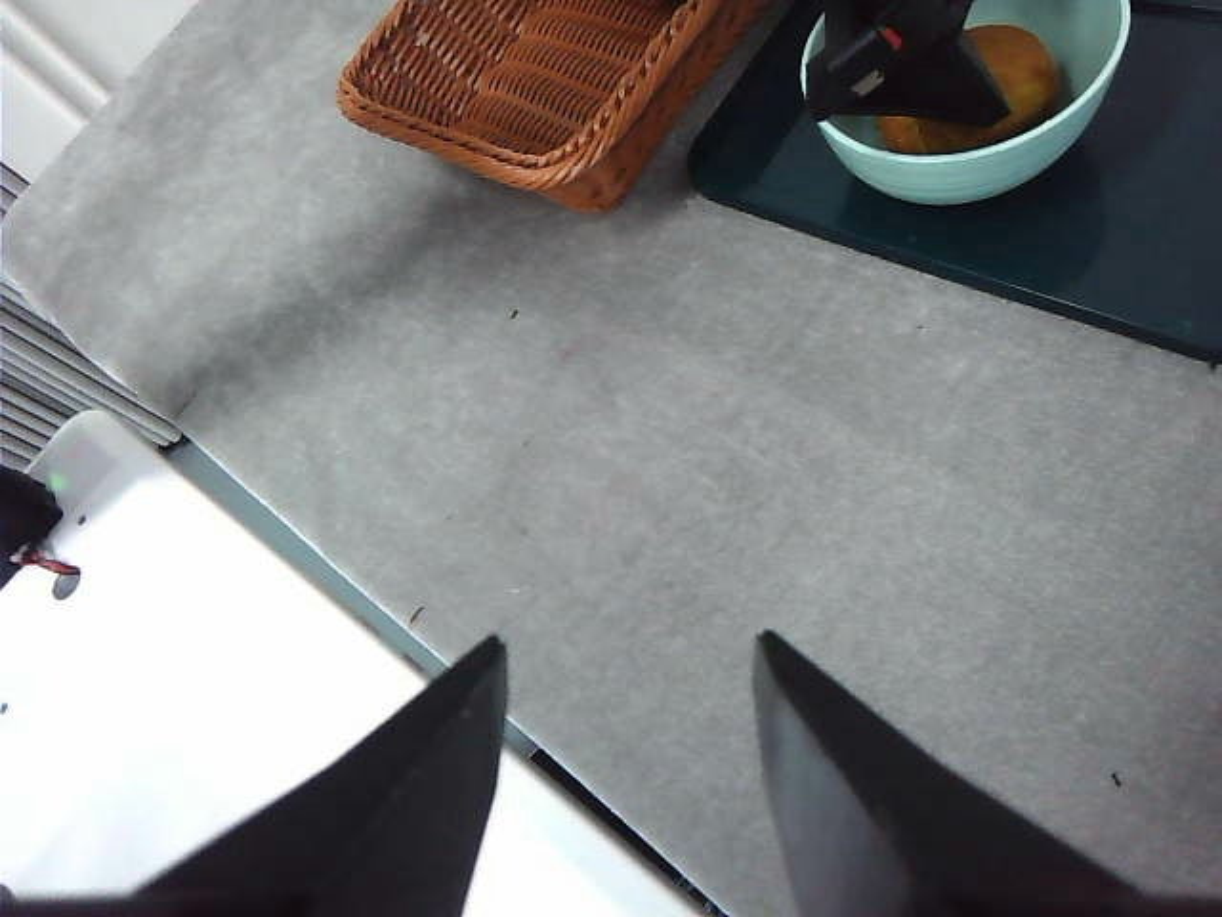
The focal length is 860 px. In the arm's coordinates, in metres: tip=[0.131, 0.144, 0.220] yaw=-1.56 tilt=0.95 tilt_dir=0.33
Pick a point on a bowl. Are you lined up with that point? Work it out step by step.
Bowl: at (1083, 33)
Going straight down, the gripper lands at: (868, 822)
Error right in the picture ≈ 0.125 m
Error up in the picture ≈ 0.275 m
Picture right, in the arm's axes = (cos(yaw), sin(yaw)) = (cos(-1.56), sin(-1.56)) = (0.011, -1.000)
Picture up, in the arm's axes = (-sin(yaw), cos(yaw)) = (1.000, 0.011)
Move = error right × picture right + error up × picture up = 0.125 × (0.011, -1.000) + 0.275 × (1.000, 0.011) = (0.276, -0.122) m
New position = tip + move = (0.131, 0.144) + (0.276, -0.122) = (0.407, 0.022) m
Length of the move = √(0.276² + (-0.122)²) = 0.302 m
Lined up (within 0.02 m)? 0.302 ≥ 0.02, so no
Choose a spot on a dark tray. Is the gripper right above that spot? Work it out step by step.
Dark tray: at (1110, 243)
Going straight down, the gripper lands at: (868, 822)
Error right in the picture ≈ 0.119 m
Error up in the picture ≈ 0.204 m
Picture right, in the arm's axes = (cos(yaw), sin(yaw)) = (cos(-1.56), sin(-1.56)) = (0.011, -1.000)
Picture up, in the arm's axes = (-sin(yaw), cos(yaw)) = (1.000, 0.011)
Move = error right × picture right + error up × picture up = 0.119 × (0.011, -1.000) + 0.204 × (1.000, 0.011) = (0.205, -0.117) m
New position = tip + move = (0.131, 0.144) + (0.205, -0.117) = (0.336, 0.027) m
Length of the move = √(0.205² + (-0.117)²) = 0.236 m
Lined up (within 0.02 m)? 0.236 ≥ 0.02, so no
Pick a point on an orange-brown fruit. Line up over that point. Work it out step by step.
Orange-brown fruit: at (1016, 56)
Going straight down, the gripper lands at: (868, 822)
Error right in the picture ≈ 0.099 m
Error up in the picture ≈ 0.266 m
Picture right, in the arm's axes = (cos(yaw), sin(yaw)) = (cos(-1.56), sin(-1.56)) = (0.011, -1.000)
Picture up, in the arm's axes = (-sin(yaw), cos(yaw)) = (1.000, 0.011)
Move = error right × picture right + error up × picture up = 0.099 × (0.011, -1.000) + 0.266 × (1.000, 0.011) = (0.267, -0.096) m
New position = tip + move = (0.131, 0.144) + (0.267, -0.096) = (0.398, 0.048) m
Length of the move = √(0.267² + (-0.096)²) = 0.284 m
Already lined up (within 0.02 m)? 0.284 ≥ 0.02, so no
